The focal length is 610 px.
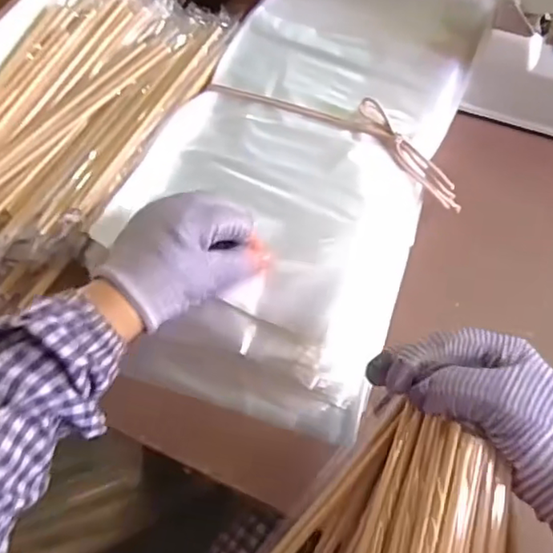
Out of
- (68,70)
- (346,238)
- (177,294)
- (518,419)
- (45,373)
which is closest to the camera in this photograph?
(518,419)

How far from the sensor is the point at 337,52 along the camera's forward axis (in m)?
0.565

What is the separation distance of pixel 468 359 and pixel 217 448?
0.661ft

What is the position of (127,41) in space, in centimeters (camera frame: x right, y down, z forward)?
(-13.6, -21.5, 55.2)

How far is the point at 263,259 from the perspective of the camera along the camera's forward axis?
1.474 ft

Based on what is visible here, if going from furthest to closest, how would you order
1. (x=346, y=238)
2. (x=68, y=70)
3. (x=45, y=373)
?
1. (x=68, y=70)
2. (x=346, y=238)
3. (x=45, y=373)

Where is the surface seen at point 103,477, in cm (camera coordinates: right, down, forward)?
(-23.4, 27.2, 83.4)

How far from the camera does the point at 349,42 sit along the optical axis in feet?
1.875

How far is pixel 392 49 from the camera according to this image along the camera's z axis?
56.4 cm

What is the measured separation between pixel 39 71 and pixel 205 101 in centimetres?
14.3

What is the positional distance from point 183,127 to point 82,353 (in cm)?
23.9

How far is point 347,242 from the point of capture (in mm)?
469

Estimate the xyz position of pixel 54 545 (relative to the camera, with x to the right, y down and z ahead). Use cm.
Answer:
(-29.6, 35.9, 82.5)

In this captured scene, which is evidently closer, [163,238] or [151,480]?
[163,238]

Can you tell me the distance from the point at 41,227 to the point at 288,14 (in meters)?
0.316

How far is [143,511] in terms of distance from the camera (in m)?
0.835

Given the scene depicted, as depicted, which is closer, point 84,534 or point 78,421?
point 78,421

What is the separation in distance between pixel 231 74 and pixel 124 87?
9.6 cm

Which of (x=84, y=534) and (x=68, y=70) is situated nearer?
(x=68, y=70)

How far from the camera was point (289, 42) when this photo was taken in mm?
567

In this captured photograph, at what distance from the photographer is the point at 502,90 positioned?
0.534 metres

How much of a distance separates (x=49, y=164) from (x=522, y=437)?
408mm

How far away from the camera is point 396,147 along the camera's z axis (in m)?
0.501
